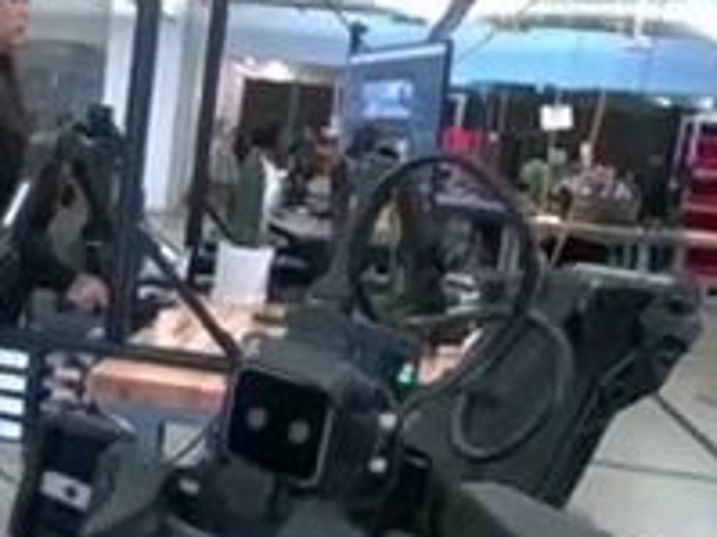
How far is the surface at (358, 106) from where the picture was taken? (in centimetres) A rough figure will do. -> Around 329 cm
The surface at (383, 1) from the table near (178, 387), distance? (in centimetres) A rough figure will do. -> Around 341 cm
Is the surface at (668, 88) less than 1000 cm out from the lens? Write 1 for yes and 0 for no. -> 1
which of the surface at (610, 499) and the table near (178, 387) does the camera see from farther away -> The surface at (610, 499)
